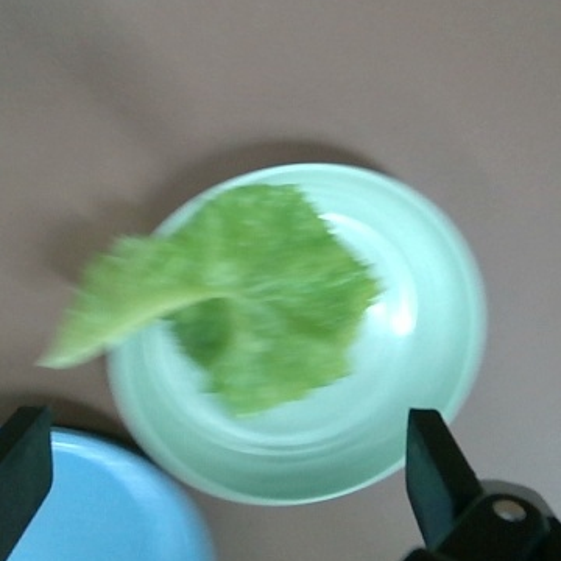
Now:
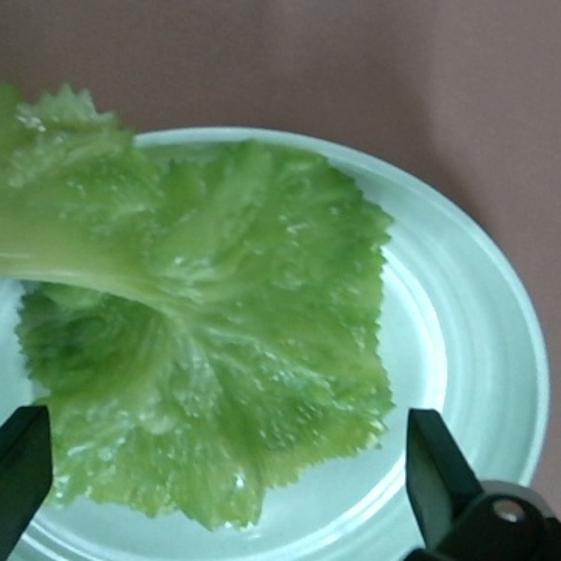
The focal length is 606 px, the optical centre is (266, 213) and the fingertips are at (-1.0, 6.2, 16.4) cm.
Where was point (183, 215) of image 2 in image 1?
[202, 252]
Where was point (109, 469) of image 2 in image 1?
[261, 385]
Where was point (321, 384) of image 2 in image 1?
[323, 279]
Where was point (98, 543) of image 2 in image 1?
[292, 431]
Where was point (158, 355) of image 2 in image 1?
[236, 316]
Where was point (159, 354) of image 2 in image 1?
[236, 315]
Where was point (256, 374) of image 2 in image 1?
[289, 296]
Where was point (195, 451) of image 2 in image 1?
[292, 350]
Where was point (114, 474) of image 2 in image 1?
[265, 385]
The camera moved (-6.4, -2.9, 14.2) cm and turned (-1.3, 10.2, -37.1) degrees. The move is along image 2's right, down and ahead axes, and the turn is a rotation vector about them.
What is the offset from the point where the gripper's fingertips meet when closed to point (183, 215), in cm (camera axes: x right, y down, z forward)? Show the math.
Match in image 1: (202, 252)
Lens distortion: small
Without the rotation = (202, 252) rotated by (1.3, -10.2, 37.1) degrees = (90, 157)
Shift in x = 90 − 183 = -93 px
Pixels from centre = 90 − 266 = -176 px
Depth = (focal length × move right − pixels from centre × move ahead) / shift = (606 × (-6.4) − (-176) × 14.2) / (-93) = (-3878.4 − (-2499.2)) / (-93) = -1379.2 / (-93) = 14.8 cm
Right of the camera = (x − centre x) × depth / focal length = (183 − 266) × 14.8 / 606 = -2.0 cm
Down from the camera = (y − centre y) × depth / focal length = (215 − 213) × 14.8 / 606 = 0.0 cm
From the fingertips = (right, down, depth) − fingertips = (-2.0, 0.0, 14.8) − (-1.0, 6.2, 16.4) = (-1.0, -6.2, -1.6) cm
Between the fingers? no
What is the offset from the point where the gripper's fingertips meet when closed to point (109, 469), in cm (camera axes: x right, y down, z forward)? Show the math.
Match in image 1: (261, 385)
Lens distortion: small
Without the rotation = (261, 385) rotated by (1.3, -10.2, 37.1) degrees = (57, 303)
Shift in y = 303 − 469 = -166 px
Pixels from centre = 303 − 213 = 90 px
Depth = (focal length × move down − pixels from centre × move ahead) / shift = (606 × (-2.9) − 90 × 14.2) / (-166) = (-1757.4 − 1278) / (-166) = -3035.4 / (-166) = 18.3 cm
Right of the camera = (x − centre x) × depth / focal length = (109 − 266) × 18.3 / 606 = -4.7 cm
Down from the camera = (y − centre y) × depth / focal length = (469 − 213) × 18.3 / 606 = 7.7 cm
From the fingertips = (right, down, depth) − fingertips = (-4.7, 7.7, 18.3) − (-1.0, 6.2, 16.4) = (-3.7, 1.5, 1.9) cm
Between the fingers? no
